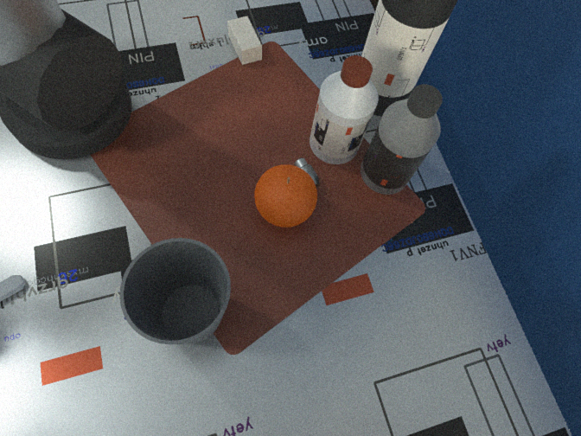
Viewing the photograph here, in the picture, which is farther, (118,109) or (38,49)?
(118,109)

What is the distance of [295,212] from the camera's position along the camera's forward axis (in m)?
0.473

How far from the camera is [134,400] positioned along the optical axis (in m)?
0.441

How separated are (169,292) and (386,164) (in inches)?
10.53

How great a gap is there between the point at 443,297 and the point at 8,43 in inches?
19.46

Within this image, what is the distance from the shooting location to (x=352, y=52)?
63.2 cm

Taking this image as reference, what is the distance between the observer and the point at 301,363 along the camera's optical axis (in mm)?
465

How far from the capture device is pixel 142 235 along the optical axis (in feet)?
1.658

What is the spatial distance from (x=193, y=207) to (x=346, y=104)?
20.7 centimetres

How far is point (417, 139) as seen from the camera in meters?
0.445

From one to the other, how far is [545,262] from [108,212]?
0.694 metres

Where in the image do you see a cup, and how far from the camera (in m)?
[175,291], 0.478 m

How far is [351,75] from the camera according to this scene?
43.9 centimetres

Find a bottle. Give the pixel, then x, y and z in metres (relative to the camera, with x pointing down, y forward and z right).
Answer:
(402,140), at (-0.078, 0.449, 0.112)

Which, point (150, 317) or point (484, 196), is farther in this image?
point (484, 196)

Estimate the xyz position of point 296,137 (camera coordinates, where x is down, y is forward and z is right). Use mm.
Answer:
(-102, 568, 8)

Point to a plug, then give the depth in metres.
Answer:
(0, 291), 0.461 metres

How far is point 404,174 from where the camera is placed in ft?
1.640

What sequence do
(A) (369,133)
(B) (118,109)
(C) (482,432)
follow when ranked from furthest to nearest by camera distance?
(A) (369,133) → (B) (118,109) → (C) (482,432)

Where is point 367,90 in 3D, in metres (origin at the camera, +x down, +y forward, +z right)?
(-0.131, 0.460, 0.079)
